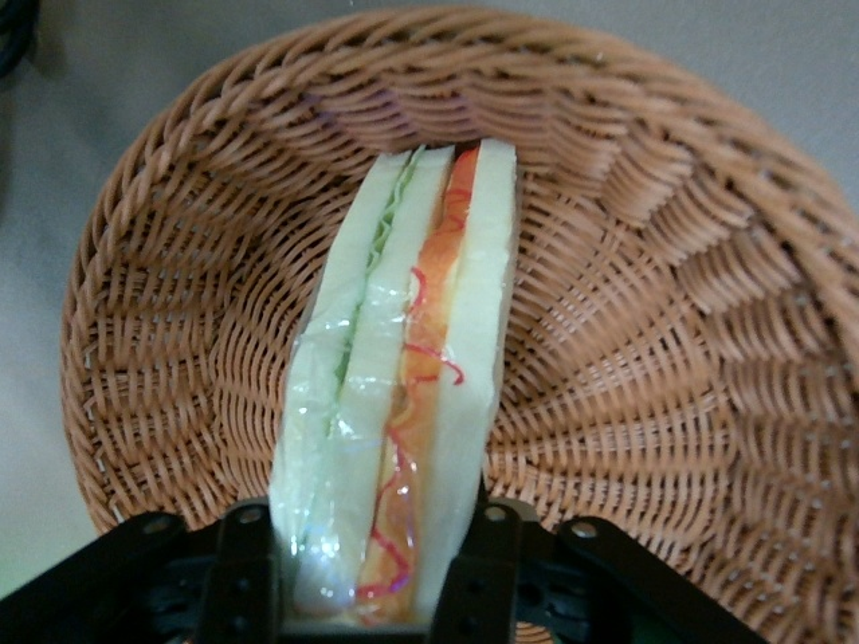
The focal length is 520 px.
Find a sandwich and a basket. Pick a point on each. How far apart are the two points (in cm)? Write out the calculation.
Sandwich: pixel (392, 385), depth: about 11.7 cm
Basket: pixel (681, 354), depth: about 17.2 cm
Gap in the image plane: about 9.2 cm
Depth gap = 17.2 - 11.7 = 5.5 cm
Distance = sqrt(gap in the image plane^2 + depth gap^2) = sqrt(9.2^2 + 5.5^2) = 10.7 cm
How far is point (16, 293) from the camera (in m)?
0.266
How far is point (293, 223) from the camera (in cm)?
20.1
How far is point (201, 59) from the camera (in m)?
0.211
